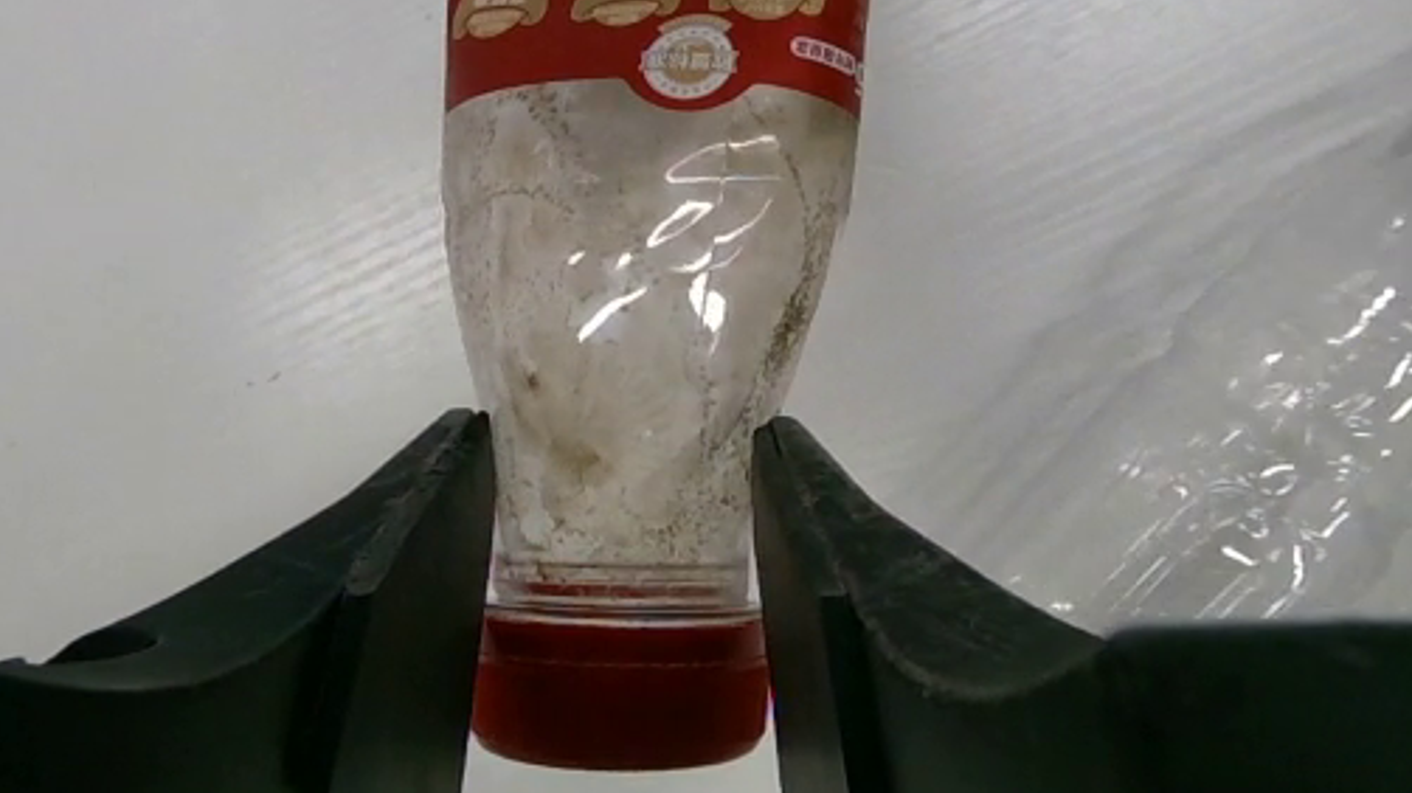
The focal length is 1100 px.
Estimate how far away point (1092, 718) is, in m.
0.035
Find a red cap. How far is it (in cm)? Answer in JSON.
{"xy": [572, 693], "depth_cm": 13.2}
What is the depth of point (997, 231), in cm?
26.6
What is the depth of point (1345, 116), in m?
0.254
